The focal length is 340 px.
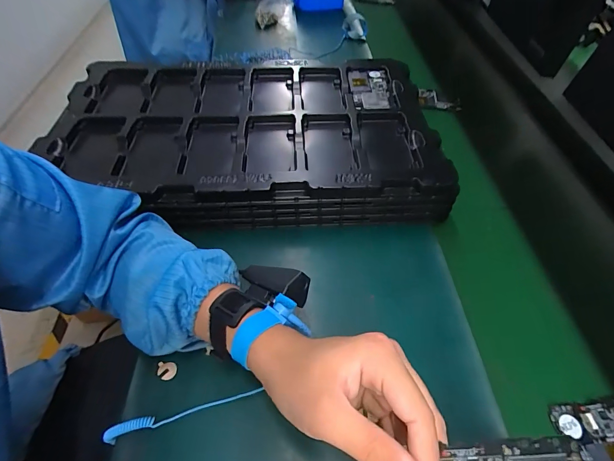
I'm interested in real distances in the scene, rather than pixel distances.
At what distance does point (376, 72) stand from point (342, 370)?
21.09 inches

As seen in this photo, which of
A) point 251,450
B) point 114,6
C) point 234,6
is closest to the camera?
point 251,450

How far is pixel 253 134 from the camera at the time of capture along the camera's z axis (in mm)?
514

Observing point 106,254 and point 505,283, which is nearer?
point 106,254

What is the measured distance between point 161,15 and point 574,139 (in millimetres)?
1050

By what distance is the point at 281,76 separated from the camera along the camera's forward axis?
59.3cm

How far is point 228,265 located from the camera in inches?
13.74

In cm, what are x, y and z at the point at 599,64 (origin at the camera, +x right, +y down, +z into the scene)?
(48.3, -27.5, 56.5)

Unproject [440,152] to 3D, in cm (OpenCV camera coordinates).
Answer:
(18.1, -10.6, 46.5)

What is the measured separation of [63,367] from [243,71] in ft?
1.70

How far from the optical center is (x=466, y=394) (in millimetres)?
326

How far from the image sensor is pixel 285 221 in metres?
0.46

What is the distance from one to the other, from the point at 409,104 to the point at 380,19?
0.55m

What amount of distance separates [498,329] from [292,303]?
1.306 feet

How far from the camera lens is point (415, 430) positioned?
0.20m

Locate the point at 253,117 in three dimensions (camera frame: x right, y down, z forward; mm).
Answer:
(-80, -170, 515)

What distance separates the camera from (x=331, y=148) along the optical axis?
49.1 cm

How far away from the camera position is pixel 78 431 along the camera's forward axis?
42.2cm

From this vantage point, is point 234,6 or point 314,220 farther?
point 234,6

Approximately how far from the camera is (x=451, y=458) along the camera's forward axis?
0.21 meters

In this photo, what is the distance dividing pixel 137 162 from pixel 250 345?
33.5cm

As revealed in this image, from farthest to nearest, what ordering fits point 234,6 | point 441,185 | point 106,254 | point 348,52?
point 234,6
point 348,52
point 441,185
point 106,254

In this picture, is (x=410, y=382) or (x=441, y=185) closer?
(x=410, y=382)
